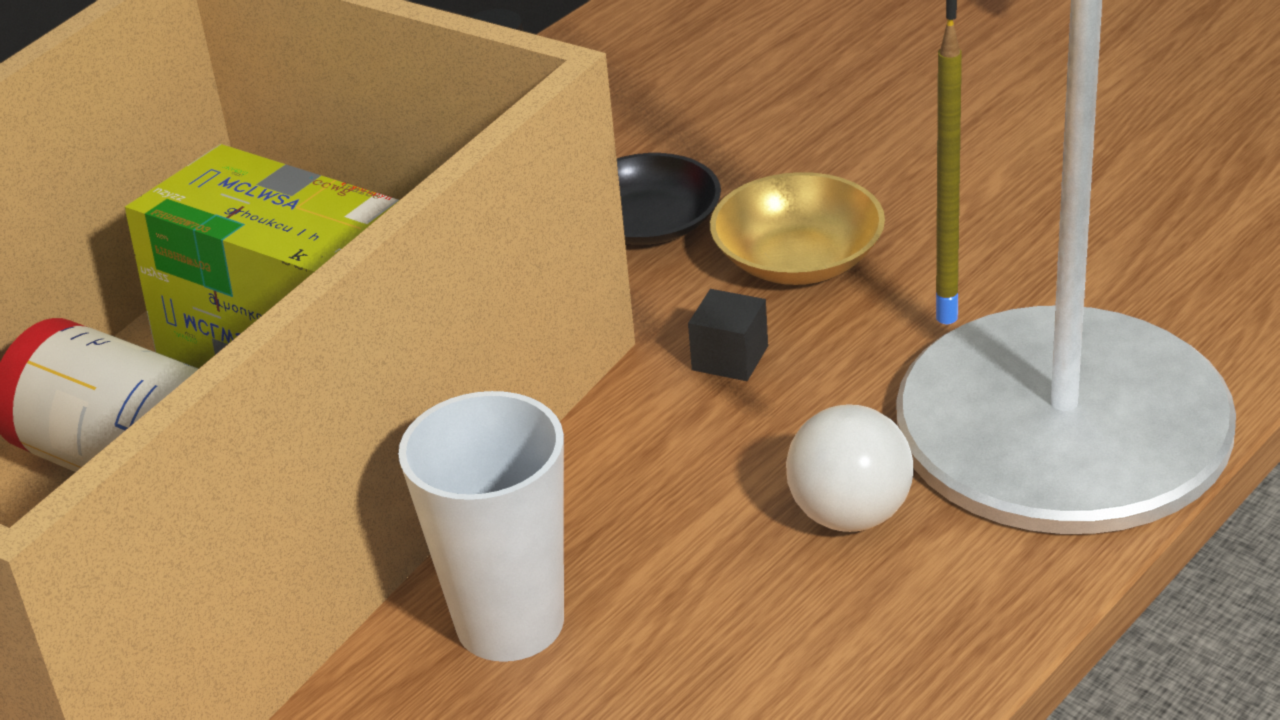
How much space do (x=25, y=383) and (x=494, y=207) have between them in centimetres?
24.5

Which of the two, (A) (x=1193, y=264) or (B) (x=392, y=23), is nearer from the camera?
(B) (x=392, y=23)

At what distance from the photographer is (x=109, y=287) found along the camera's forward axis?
1122 millimetres

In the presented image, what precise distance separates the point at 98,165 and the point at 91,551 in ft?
1.152

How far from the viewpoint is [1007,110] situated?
1.244 m

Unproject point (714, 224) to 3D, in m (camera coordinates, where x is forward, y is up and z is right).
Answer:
(1.135, 0.071, 0.039)

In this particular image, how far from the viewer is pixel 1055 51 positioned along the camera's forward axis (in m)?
1.290

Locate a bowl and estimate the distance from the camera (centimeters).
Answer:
(797, 226), 116.3 centimeters

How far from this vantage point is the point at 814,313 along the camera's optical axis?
1108 mm

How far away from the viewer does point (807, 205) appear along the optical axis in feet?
3.823

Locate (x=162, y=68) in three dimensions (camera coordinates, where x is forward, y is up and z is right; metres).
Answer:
(1.109, 0.149, -0.244)

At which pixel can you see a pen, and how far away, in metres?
(948, 176), 0.839 metres

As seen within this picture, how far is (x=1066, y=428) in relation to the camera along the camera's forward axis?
1.002m

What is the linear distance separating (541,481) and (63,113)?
0.350 m

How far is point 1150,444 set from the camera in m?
0.989

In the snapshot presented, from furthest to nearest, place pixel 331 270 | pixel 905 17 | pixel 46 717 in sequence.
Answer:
pixel 905 17
pixel 331 270
pixel 46 717

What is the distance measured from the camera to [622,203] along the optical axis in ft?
3.914

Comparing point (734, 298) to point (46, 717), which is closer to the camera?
point (46, 717)

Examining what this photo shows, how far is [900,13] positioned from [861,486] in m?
0.484
